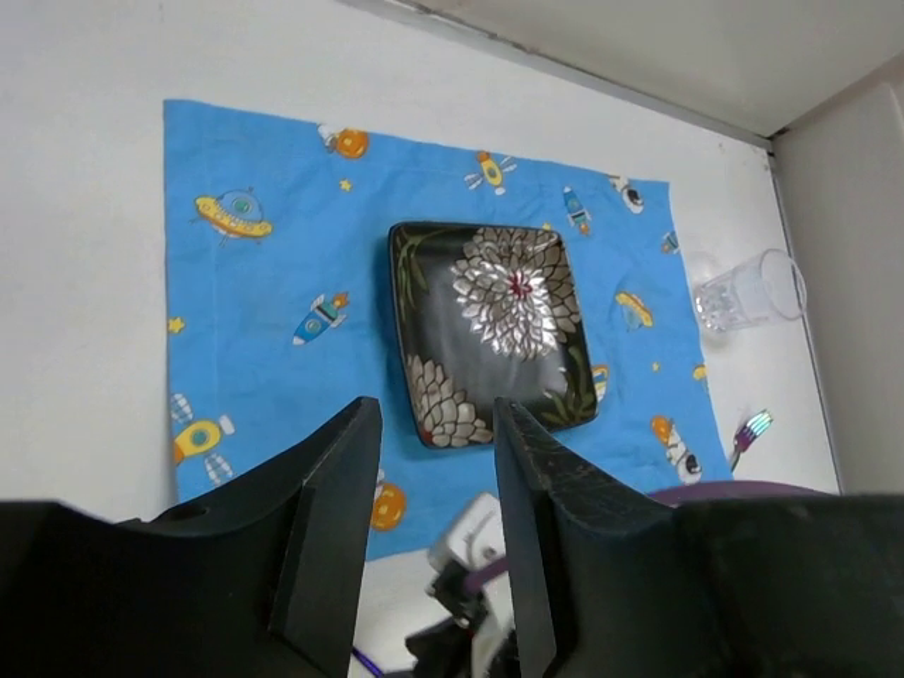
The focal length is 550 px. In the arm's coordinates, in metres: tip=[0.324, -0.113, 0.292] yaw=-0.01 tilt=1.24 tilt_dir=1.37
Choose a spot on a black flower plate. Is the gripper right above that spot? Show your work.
Black flower plate: at (488, 314)
Spot straight below the gripper: (258, 476)
Error right in the picture ≈ 0.185 m
Error up in the picture ≈ 0.149 m
Picture right, in the arm's axes = (cos(yaw), sin(yaw)) = (cos(-0.01), sin(-0.01)) = (1.000, -0.010)
Picture up, in the arm's axes = (-sin(yaw), cos(yaw)) = (0.010, 1.000)
Move = error right × picture right + error up × picture up = 0.185 × (1.000, -0.010) + 0.149 × (0.010, 1.000) = (0.186, 0.147) m
Target = tip + move = (0.324, -0.113) + (0.186, 0.147) = (0.510, 0.034) m
Distance to move = √(0.186² + 0.147²) = 0.237 m
Lined up (within 0.02 m)? 0.237 ≥ 0.02, so no
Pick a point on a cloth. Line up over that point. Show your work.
Cloth: at (284, 208)
Spot straight below the gripper: (258, 476)
Error right in the picture ≈ -0.001 m
Error up in the picture ≈ 0.208 m
Picture right, in the arm's axes = (cos(yaw), sin(yaw)) = (cos(-0.01), sin(-0.01)) = (1.000, -0.010)
Picture up, in the arm's axes = (-sin(yaw), cos(yaw)) = (0.010, 1.000)
Move = error right × picture right + error up × picture up = -0.001 × (1.000, -0.010) + 0.208 × (0.010, 1.000) = (0.001, 0.208) m
Target = tip + move = (0.324, -0.113) + (0.001, 0.208) = (0.325, 0.095) m
Distance to move = √(0.001² + 0.208²) = 0.208 m
Lined up to begin with (within 0.02 m)? 0.208 ≥ 0.02, so no
